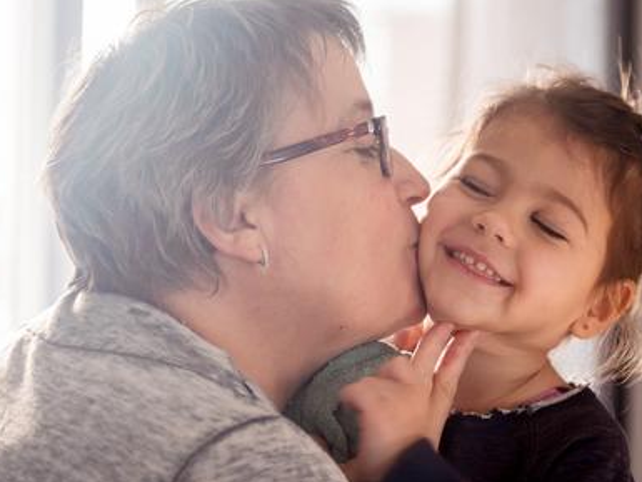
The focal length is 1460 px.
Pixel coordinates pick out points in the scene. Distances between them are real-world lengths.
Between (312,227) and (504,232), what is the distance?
0.34 m

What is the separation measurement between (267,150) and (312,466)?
326 mm

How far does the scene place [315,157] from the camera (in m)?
1.27

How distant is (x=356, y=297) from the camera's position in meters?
1.32

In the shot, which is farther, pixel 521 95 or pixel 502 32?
pixel 502 32

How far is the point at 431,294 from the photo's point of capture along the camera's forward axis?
154cm

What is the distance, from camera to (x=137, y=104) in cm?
119

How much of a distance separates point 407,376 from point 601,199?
1.50 feet

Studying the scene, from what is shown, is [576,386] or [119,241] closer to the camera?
[119,241]

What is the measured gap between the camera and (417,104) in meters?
3.05

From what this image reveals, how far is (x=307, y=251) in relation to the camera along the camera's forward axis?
1.28m

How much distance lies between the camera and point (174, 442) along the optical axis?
1.00 meters

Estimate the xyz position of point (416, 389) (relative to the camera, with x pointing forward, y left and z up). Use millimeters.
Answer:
(1285, -84, -131)

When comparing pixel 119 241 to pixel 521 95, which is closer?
pixel 119 241

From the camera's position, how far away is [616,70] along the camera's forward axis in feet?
10.5

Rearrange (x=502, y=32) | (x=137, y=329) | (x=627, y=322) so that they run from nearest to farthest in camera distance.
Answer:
(x=137, y=329) → (x=627, y=322) → (x=502, y=32)

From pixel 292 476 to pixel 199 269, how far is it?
0.27m

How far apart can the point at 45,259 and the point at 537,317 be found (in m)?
1.84

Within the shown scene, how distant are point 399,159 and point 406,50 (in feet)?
5.47

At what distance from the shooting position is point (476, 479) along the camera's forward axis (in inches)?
58.8

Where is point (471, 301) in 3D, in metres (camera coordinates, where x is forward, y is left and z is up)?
(1.52, -0.16, -0.06)

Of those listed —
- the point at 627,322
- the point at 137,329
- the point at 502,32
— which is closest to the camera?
the point at 137,329

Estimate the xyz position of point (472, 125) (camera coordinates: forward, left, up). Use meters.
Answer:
(1.76, -0.18, 0.14)
